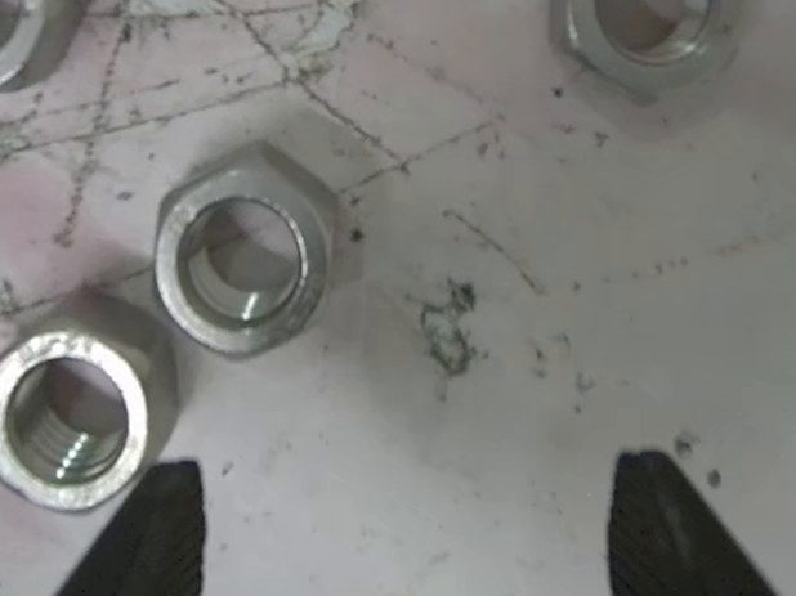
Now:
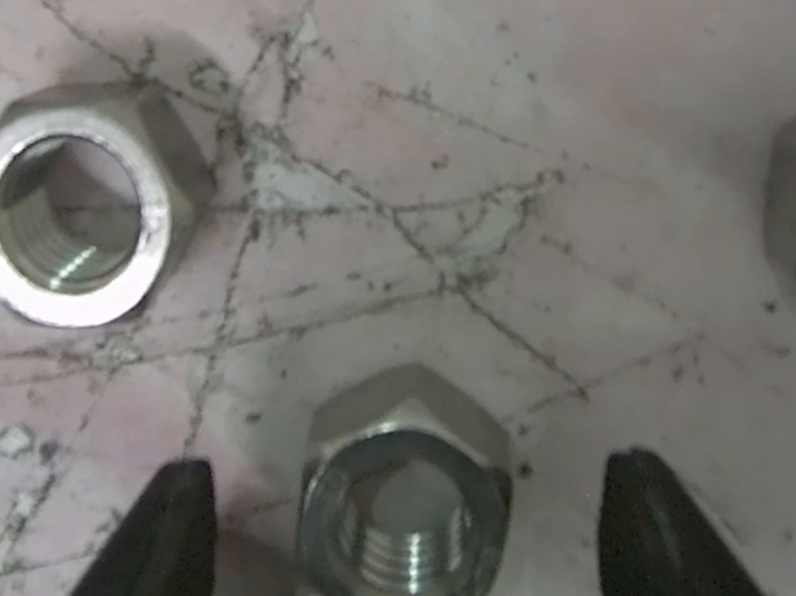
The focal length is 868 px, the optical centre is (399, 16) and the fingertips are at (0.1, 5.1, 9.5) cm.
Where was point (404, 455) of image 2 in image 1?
[249, 212]
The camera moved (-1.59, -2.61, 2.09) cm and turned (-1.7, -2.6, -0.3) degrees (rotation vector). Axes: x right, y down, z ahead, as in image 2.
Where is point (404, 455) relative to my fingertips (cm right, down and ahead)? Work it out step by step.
Same point in image 1: (249, 212)
Lens distortion: small
Corrected for the turn = (249, 212) rotated by (1.7, 2.6, 0.3) degrees = (289, 183)
Shift in y = 183 - 455 = -272 px
Pixels from centre = 183 - 16 = 167 px
Depth = (focal length × move down - pixels from centre × move ahead) / shift = (868 × (-2.61) - 167 × 2.09) / (-272) = (-2265.48 - 349.03) / (-272) = -2614.51 / (-272) = 9.6 cm
Right of the camera ≈ 0.1 cm
Down from the camera ≈ 4.6 cm
Offset = (right, down, depth) - fingertips = (0.1, 4.6, 9.6) - (0.1, 5.1, 9.5) = (0.0, -0.5, 0.1) cm
Between the fingers? yes
